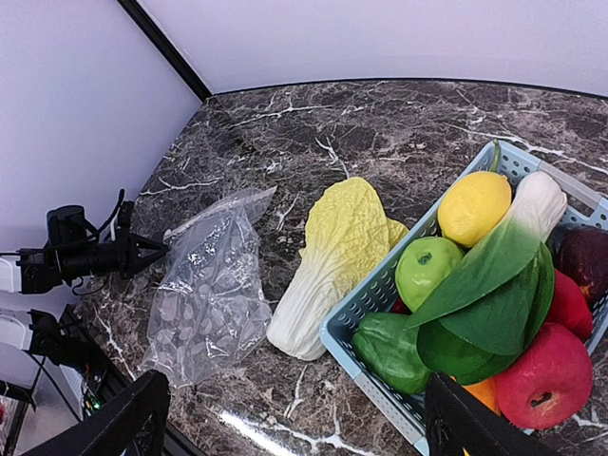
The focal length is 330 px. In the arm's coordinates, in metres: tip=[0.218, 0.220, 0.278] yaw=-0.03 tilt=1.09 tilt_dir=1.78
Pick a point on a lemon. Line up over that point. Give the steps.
Lemon: pixel (476, 203)
Spot straight below the gripper: (390, 406)
Error right in the picture ≈ 0.107 m
Error up in the picture ≈ 0.158 m
Picture right, in the arm's axes = (cos(yaw), sin(yaw)) = (cos(-0.03), sin(-0.03)) = (1.000, -0.030)
Picture up, in the arm's axes = (-sin(yaw), cos(yaw)) = (0.030, 1.000)
Move = error right * picture right + error up * picture up = 0.107 * (1.000, -0.030) + 0.158 * (0.030, 1.000) = (0.112, 0.155) m
New position = tip + move = (0.218, 0.220) + (0.112, 0.155) = (0.330, 0.375) m
Distance to move = sqrt(0.112^2 + 0.155^2) = 0.191 m
Lined up already (within 0.02 m)? 0.191 >= 0.02, so no
